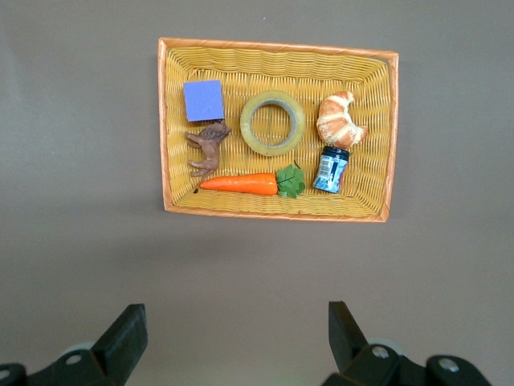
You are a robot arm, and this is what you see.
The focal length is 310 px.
Q1. If both were equally far from the lens, would the yellow basket located at x=309, y=72 block more of the view behind it than the tape?
A1. yes

Q2. Standing equally far from each, which of the yellow basket located at x=309, y=72 or the tape would call for the longer focal length to fill the shot?
A2. the tape

